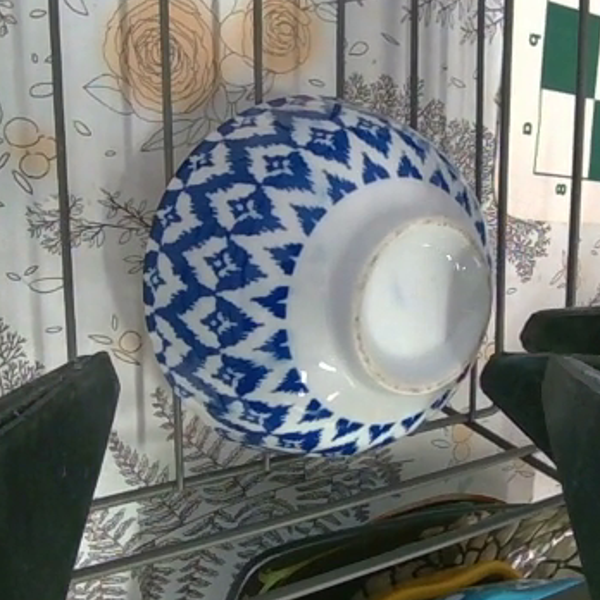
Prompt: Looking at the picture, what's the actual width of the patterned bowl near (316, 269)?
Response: 3.9 in

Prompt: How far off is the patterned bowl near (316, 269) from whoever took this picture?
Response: 7.5 in

